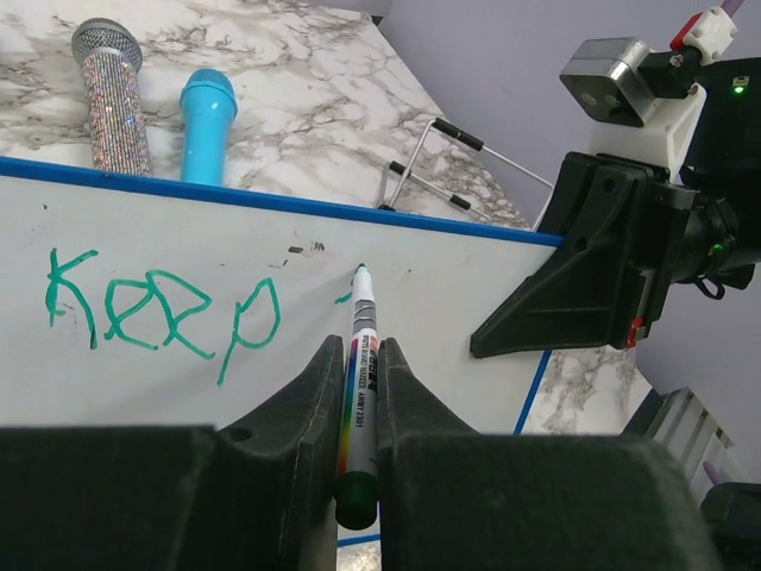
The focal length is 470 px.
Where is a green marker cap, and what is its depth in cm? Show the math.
Pixel: (354, 487)
Endpoints: (356, 472), (356, 529)
Size in pixels = 529 - 472 = 57 px
Actual size ≈ 1.0 cm
Depth = focal length · actual size / size in pixels = 470 · 1.0 / 57 = 8.2 cm
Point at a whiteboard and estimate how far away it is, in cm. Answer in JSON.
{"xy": [164, 302], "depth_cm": 18.7}
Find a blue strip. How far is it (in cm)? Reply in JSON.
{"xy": [12, 167], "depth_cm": 14.9}
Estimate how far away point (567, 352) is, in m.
0.55
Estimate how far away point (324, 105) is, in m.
0.56
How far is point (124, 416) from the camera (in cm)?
20.2
